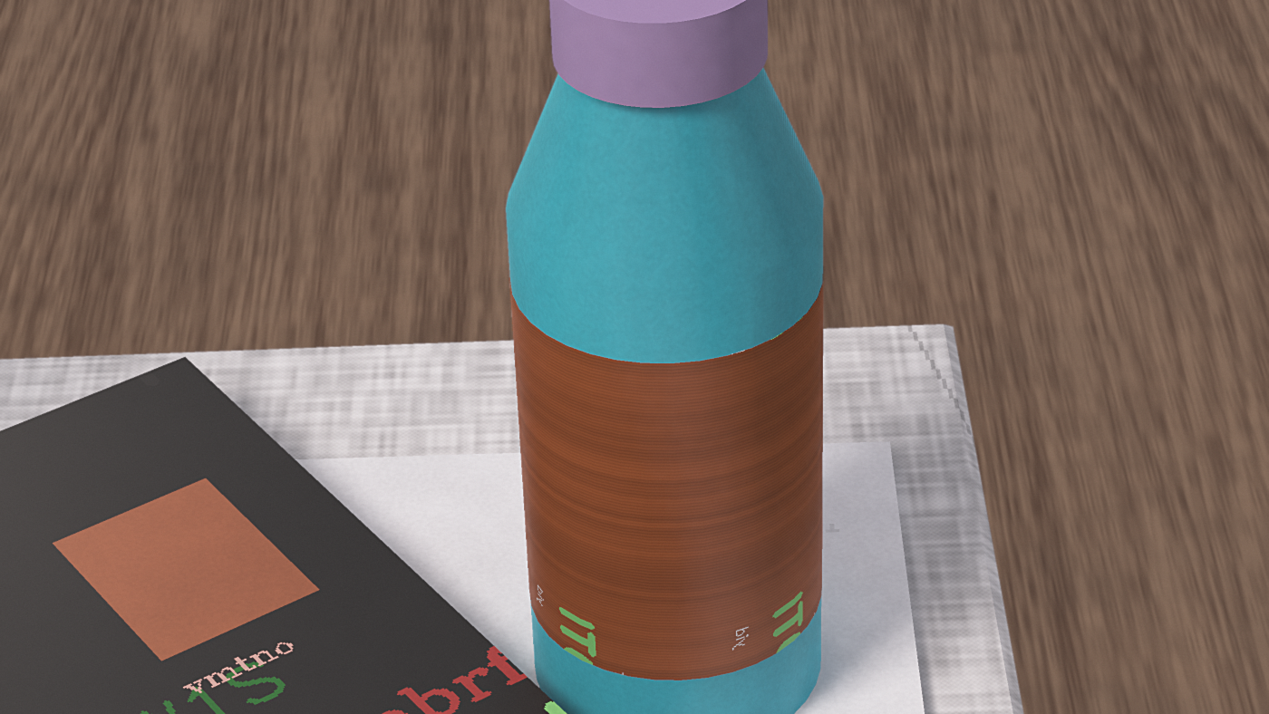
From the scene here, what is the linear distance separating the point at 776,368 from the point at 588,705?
68 millimetres

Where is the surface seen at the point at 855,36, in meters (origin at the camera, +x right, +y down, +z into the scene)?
(0.153, -0.222, 2.214)

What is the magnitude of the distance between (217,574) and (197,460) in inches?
1.23

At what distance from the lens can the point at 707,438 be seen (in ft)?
1.50

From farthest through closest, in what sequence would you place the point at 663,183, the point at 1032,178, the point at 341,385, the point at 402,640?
the point at 1032,178 > the point at 341,385 > the point at 402,640 > the point at 663,183

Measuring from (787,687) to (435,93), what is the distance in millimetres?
1699

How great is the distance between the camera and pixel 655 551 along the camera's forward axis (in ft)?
1.53

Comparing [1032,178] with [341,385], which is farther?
[1032,178]

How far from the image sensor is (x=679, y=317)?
1.454ft

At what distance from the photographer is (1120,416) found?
1.84m

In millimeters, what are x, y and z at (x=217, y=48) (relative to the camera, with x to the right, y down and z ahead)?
(-291, -215, 2228)

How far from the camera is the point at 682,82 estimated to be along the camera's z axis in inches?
16.96

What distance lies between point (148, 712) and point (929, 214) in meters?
1.57

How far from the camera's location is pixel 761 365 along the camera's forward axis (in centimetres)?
45.3

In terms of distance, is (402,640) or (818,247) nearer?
(818,247)

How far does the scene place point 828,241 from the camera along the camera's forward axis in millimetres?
2003

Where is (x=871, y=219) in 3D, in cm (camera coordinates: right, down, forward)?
(15.0, -8.7, 202.2)

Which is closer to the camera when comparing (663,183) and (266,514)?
(663,183)

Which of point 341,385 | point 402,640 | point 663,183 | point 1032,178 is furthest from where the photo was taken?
point 1032,178

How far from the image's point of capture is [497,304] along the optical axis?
195.7 centimetres

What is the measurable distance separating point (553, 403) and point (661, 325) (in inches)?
0.99

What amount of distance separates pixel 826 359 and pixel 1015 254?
142.2 centimetres

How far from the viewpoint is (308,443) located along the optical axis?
0.56m
